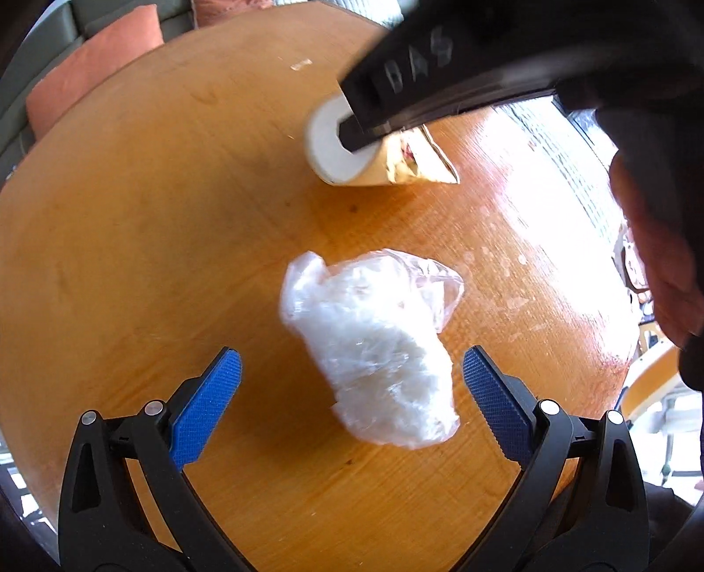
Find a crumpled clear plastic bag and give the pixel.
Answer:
(374, 347)

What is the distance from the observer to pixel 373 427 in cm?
11.4

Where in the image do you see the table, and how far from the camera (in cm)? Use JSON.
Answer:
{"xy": [131, 219], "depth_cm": 14.7}

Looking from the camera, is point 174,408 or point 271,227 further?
point 271,227

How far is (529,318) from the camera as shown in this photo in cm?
17.9

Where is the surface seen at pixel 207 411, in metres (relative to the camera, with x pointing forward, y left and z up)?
(0.077, 0.051, -0.045)

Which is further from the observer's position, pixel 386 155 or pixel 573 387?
pixel 573 387

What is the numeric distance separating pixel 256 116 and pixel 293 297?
0.168m

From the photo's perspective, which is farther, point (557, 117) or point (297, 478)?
point (557, 117)

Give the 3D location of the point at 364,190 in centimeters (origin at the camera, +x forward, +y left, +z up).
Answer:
(18.3, -0.8, 6.4)

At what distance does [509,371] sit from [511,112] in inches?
12.69

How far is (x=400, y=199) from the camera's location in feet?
0.610

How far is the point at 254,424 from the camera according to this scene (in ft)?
0.426

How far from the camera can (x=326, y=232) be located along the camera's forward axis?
169mm

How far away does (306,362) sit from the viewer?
0.145 meters

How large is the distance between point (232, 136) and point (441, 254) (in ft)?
0.605

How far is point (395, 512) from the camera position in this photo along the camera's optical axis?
125 millimetres

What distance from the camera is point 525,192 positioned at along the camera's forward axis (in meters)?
0.218

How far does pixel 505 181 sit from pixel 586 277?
0.136 m
